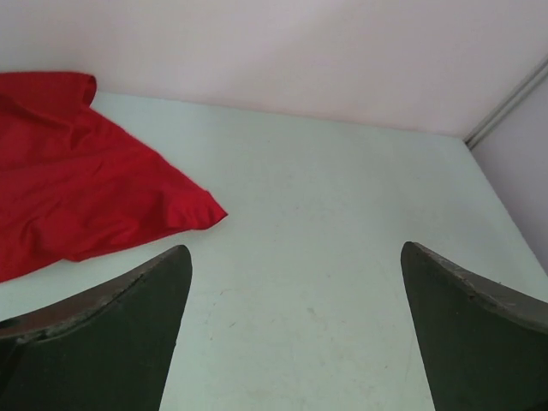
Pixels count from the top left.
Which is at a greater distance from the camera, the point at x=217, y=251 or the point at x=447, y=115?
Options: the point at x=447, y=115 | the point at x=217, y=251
the point at x=447, y=115

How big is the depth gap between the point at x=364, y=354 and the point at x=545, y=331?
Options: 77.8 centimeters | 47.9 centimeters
47.9 centimeters

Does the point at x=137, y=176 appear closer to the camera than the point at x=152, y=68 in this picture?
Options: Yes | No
Yes

